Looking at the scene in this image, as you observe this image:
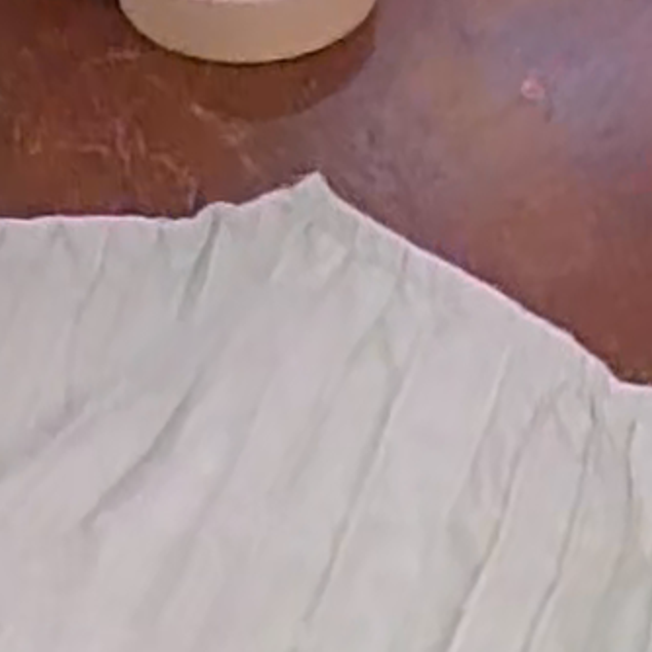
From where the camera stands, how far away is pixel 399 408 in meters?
0.328

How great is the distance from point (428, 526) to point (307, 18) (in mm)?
215

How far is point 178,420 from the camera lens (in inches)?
13.27

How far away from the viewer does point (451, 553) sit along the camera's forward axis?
0.316 metres

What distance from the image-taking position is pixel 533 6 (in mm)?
491

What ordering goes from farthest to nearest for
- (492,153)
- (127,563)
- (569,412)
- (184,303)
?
(492,153) → (184,303) → (569,412) → (127,563)

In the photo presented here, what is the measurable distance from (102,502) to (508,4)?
0.803ft

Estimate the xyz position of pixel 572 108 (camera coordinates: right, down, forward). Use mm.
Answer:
(75, -66, 461)

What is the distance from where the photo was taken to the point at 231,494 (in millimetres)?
316

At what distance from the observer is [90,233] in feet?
1.366

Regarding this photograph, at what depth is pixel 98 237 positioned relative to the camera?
0.415 metres

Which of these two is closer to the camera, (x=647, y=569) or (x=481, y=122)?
(x=647, y=569)

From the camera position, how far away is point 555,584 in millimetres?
320

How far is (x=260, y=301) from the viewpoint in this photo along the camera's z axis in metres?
0.371

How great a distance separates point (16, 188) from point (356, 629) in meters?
0.213

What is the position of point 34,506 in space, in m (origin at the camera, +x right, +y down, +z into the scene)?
(-0.062, 0.038, 0.328)

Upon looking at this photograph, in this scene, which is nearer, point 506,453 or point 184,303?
point 506,453

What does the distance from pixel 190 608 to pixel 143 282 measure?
0.123 m

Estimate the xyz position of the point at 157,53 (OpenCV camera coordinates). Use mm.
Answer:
(-55, -89, 493)

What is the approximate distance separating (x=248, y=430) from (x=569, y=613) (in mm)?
76

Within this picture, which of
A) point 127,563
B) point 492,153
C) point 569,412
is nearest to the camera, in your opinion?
point 127,563

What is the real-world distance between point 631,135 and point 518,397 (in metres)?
0.141
